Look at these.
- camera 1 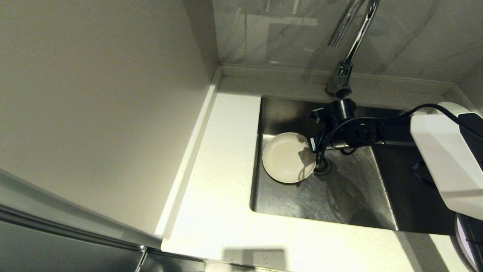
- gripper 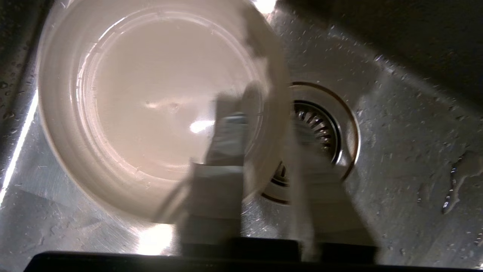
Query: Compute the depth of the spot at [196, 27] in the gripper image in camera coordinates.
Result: roughly 6.6 inches
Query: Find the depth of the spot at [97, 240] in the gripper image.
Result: roughly 9.0 inches
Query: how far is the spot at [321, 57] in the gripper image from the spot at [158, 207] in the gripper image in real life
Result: roughly 6.9 inches
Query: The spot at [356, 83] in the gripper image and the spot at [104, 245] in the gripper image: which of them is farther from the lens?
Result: the spot at [104, 245] in the gripper image
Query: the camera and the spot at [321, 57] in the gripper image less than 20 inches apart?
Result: yes
